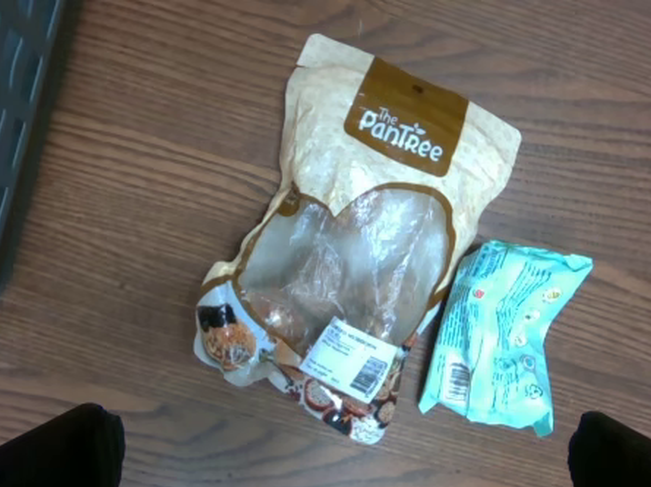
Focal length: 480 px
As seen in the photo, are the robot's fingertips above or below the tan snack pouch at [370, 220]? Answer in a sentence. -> The robot's fingertips appear below the tan snack pouch at [370, 220] in the photo.
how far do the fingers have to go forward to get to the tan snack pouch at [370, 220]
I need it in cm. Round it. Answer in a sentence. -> Counting only the direction the gripper points, the tan snack pouch at [370, 220] is ahead of the jaw tips by 19 centimetres.
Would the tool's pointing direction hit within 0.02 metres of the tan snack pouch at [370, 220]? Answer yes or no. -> no
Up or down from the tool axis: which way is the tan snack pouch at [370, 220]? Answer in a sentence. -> To aim directly at the tan snack pouch at [370, 220], the end effector must shift, in its own frame, down.
